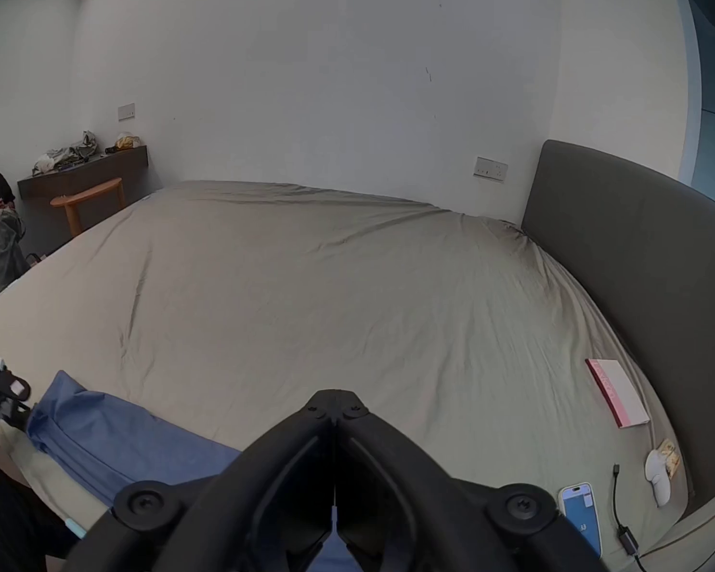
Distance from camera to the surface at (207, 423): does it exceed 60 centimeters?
Nope.
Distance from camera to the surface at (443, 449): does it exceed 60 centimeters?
Nope.
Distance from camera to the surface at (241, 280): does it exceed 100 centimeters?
Nope.
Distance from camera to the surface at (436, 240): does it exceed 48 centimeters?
Yep.
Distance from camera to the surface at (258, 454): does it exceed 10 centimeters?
Nope.
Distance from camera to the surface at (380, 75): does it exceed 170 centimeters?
Nope.
